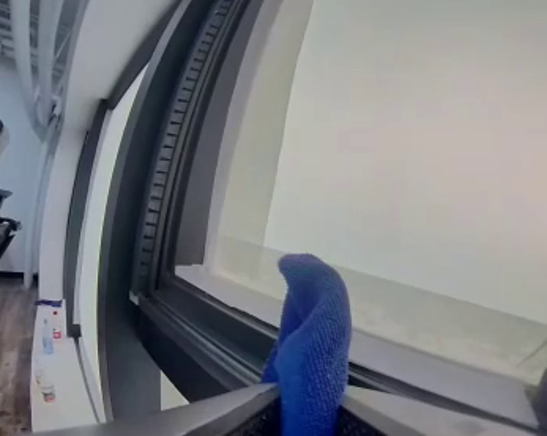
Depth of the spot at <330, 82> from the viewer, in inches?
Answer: approx. 9 inches
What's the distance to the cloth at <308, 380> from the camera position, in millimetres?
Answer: approx. 58 millimetres
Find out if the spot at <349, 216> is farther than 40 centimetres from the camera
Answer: no
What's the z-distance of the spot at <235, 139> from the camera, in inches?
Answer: approx. 12 inches
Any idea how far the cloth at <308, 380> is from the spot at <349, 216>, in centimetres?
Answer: approx. 15 centimetres
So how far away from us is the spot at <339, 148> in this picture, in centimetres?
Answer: approx. 21 centimetres
